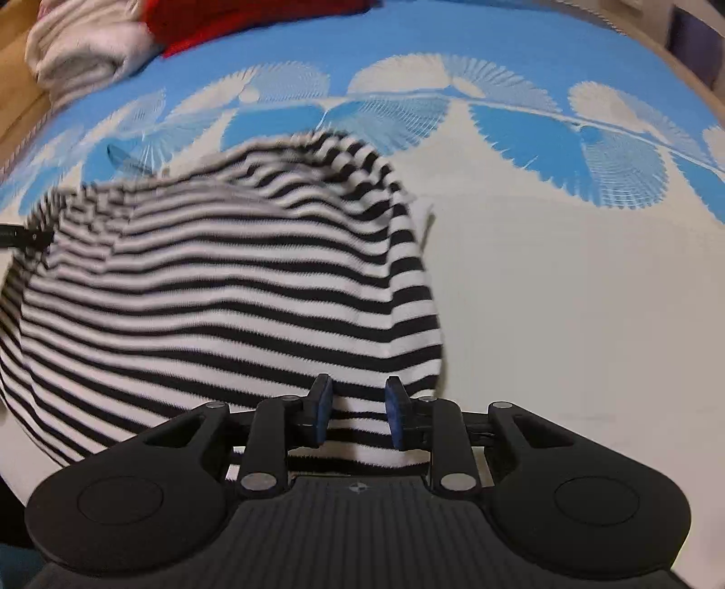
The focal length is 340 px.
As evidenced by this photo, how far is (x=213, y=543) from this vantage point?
0.130 feet

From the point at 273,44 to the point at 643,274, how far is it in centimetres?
69.7

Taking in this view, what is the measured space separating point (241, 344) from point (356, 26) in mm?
652

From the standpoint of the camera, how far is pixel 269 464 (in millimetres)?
63

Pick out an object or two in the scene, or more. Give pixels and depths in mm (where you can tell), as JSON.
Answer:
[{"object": "blue-and-white patterned sheet", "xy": [566, 295], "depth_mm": 206}, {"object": "black-and-white striped garment", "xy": [217, 281]}]

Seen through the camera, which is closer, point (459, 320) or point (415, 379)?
point (415, 379)

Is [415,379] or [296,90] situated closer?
[415,379]

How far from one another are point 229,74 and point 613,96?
2.054 ft

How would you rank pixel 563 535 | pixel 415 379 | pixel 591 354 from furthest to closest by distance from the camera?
pixel 591 354
pixel 415 379
pixel 563 535

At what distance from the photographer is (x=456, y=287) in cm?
21.9

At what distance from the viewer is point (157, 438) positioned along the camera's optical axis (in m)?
0.068

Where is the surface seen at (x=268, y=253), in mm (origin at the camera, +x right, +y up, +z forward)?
(-56, 32, 200)

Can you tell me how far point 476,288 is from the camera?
0.217m

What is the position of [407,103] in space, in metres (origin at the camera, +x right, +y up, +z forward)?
(0.054, 0.228, 0.332)

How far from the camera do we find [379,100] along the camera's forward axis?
0.342 m

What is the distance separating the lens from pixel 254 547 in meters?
0.040

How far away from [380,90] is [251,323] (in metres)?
0.331

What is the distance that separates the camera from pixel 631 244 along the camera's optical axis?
0.713 feet
